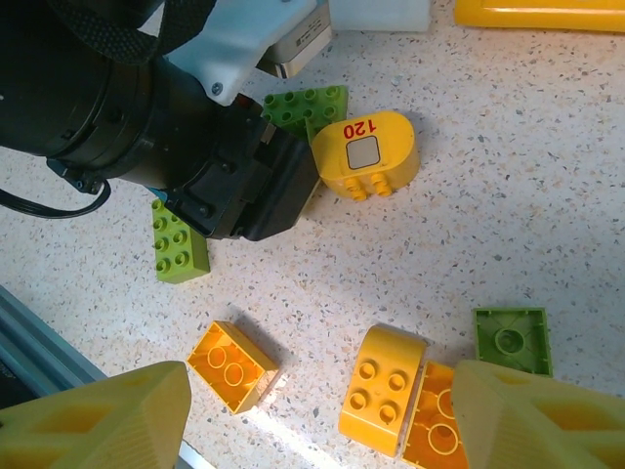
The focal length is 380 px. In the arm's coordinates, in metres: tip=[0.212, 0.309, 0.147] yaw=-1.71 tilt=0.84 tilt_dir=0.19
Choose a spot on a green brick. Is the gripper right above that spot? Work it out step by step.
Green brick: pixel (511, 334)
Where the gripper would land: (397, 371)
Error right in the picture ≈ 0.055 m
Error up in the picture ≈ 0.016 m
Picture right, in the arm's axes = (cos(yaw), sin(yaw)) = (cos(-1.71), sin(-1.71)) = (-0.139, -0.990)
Picture up, in the arm's axes = (-sin(yaw), cos(yaw)) = (0.990, -0.139)
Move = error right * picture right + error up * picture up = 0.055 * (-0.139, -0.990) + 0.016 * (0.990, -0.139) = (0.008, -0.057) m
New position = tip + move = (0.212, 0.309) + (0.008, -0.057) = (0.220, 0.252) m
Length of the move = sqrt(0.008^2 + (-0.057)^2) = 0.058 m
Lined up (within 0.02 m)? 0.058 >= 0.02, so no
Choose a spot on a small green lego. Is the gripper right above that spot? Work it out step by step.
Small green lego: pixel (303, 112)
Where the gripper would land: (397, 371)
Error right in the picture ≈ -0.053 m
Error up in the picture ≈ 0.171 m
Picture right, in the arm's axes = (cos(yaw), sin(yaw)) = (cos(-1.71), sin(-1.71)) = (-0.139, -0.990)
Picture up, in the arm's axes = (-sin(yaw), cos(yaw)) = (0.990, -0.139)
Move = error right * picture right + error up * picture up = -0.053 * (-0.139, -0.990) + 0.171 * (0.990, -0.139) = (0.177, 0.029) m
New position = tip + move = (0.212, 0.309) + (0.177, 0.029) = (0.389, 0.338) m
Length of the move = sqrt(0.177^2 + 0.029^2) = 0.179 m
Lined up (within 0.02 m)? 0.179 >= 0.02, so no
